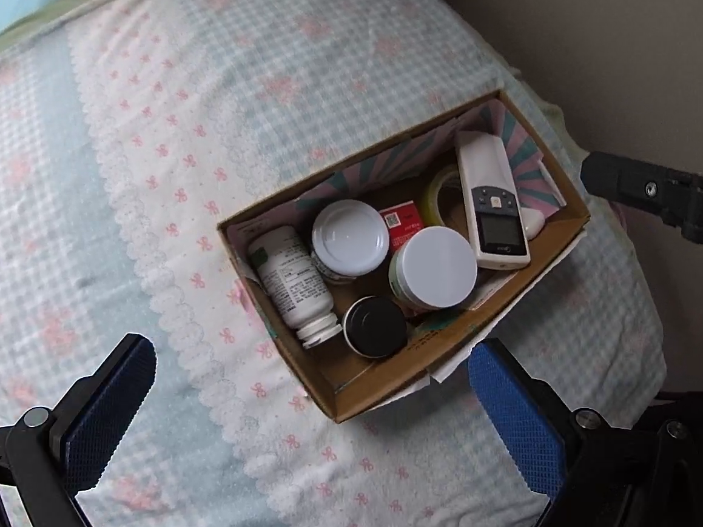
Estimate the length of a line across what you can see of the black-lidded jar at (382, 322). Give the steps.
Physical size ≈ 5.6 cm
Opposite edges: (347, 343), (402, 312)
Size in the image = √((402 − 347)² + (343 − 312)²) = 63 px
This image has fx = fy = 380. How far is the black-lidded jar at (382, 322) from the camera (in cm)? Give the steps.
Distance = focal length × physical size ÷ size in the image = 380 × 5.6 ÷ 63 = 33.8 cm
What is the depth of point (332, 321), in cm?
31.9
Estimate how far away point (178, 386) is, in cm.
32.6
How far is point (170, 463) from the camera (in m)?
0.299
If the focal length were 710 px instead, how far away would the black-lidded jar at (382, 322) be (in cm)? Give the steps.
Distance = focal length × physical size ÷ size in the image = 710 × 5.6 ÷ 63 = 63.1 cm
